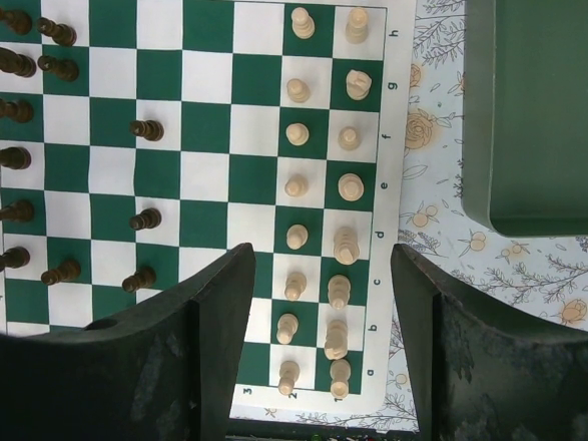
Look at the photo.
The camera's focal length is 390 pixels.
To get the dark brown pawn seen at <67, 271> onto the green tray seen at <553, 107>, is the required image direction down or up?
up
Moving the board seen at <192, 50> toward the dark brown pawn: up or down, as seen in the picture?
down
right or left: where does the board seen at <192, 50> have to go to get to the dark brown pawn?
left
Reply with right or left: which side of the board seen at <192, 50> is the green tray seen at <553, 107> on in the image?
right
